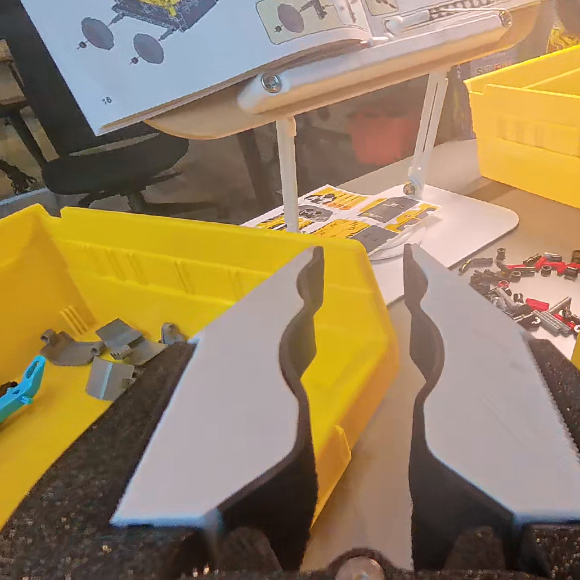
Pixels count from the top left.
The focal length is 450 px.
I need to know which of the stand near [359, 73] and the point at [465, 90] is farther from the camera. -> The more distant is the point at [465, 90].
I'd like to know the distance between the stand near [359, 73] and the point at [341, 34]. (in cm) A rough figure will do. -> About 3 cm.
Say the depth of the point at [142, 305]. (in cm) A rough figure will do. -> Its depth is about 36 cm.
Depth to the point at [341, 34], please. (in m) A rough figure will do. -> It's about 0.26 m away.
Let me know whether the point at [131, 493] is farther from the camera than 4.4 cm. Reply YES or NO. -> YES
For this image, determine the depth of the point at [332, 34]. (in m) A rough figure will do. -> Maybe 0.26 m.
